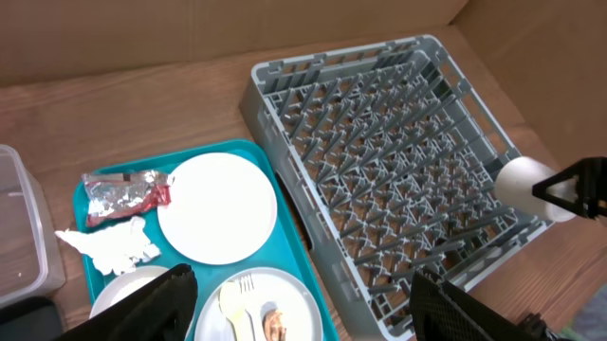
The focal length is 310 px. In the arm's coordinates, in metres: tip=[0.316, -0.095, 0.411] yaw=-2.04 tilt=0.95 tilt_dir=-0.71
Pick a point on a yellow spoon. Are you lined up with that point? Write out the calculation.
Yellow spoon: pixel (232, 303)
Going straight down, the gripper lands at: (214, 310)
Error right in the image ≈ 0.025 m
Error up in the image ≈ 0.010 m
Image right, in the arm's axes = (cos(yaw), sin(yaw)) = (cos(-2.04), sin(-2.04)) = (-0.452, -0.892)
Image up, in the arm's axes = (-sin(yaw), cos(yaw)) = (0.892, -0.452)
Move = error right · image right + error up · image up = 0.025 · (-0.452, -0.892) + 0.010 · (0.892, -0.452) = (-0.002, -0.027) m
Goal = tip + move = (0.316, -0.095) + (-0.002, -0.027) = (0.314, -0.122) m
Distance to move = √((-0.002)² + (-0.027)²) = 0.027 m
Lined up (within 0.02 m)? 0.027 ≥ 0.02, so no
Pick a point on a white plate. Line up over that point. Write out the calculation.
White plate: pixel (218, 217)
Going straight down, the gripper lands at: (214, 310)
Error right in the image ≈ -0.011 m
Error up in the image ≈ 0.141 m
Image right, in the arm's axes = (cos(yaw), sin(yaw)) = (cos(-2.04), sin(-2.04)) = (-0.452, -0.892)
Image up, in the arm's axes = (-sin(yaw), cos(yaw)) = (0.892, -0.452)
Move = error right · image right + error up · image up = -0.011 · (-0.452, -0.892) + 0.141 · (0.892, -0.452) = (0.131, -0.054) m
Goal = tip + move = (0.316, -0.095) + (0.131, -0.054) = (0.447, -0.149) m
Distance to move = √(0.131² + (-0.054)²) = 0.142 m
Lined up before the move (within 0.02 m)? 0.142 ≥ 0.02, so no
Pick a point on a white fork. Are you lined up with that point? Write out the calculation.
White fork: pixel (248, 288)
Going straight down, the gripper lands at: (214, 310)
Error right in the image ≈ 0.046 m
Error up in the image ≈ 0.033 m
Image right, in the arm's axes = (cos(yaw), sin(yaw)) = (cos(-2.04), sin(-2.04)) = (-0.452, -0.892)
Image up, in the arm's axes = (-sin(yaw), cos(yaw)) = (0.892, -0.452)
Move = error right · image right + error up · image up = 0.046 · (-0.452, -0.892) + 0.033 · (0.892, -0.452) = (0.009, -0.056) m
Goal = tip + move = (0.316, -0.095) + (0.009, -0.056) = (0.325, -0.151) m
Distance to move = √(0.009² + (-0.056)²) = 0.057 m
Lined up (within 0.02 m)? 0.057 ≥ 0.02, so no
